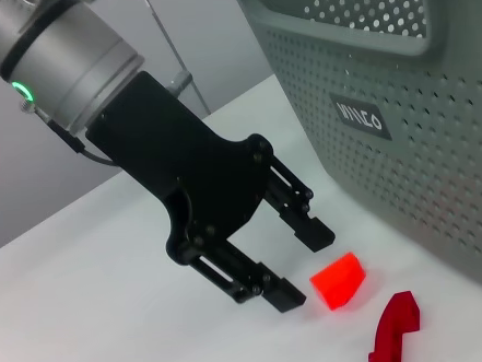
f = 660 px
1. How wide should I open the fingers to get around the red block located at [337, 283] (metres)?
The estimated width of the red block located at [337, 283] is 0.023 metres.
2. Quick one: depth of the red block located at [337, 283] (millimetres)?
Along the camera's viewing axis, the red block located at [337, 283] is 395 millimetres out.
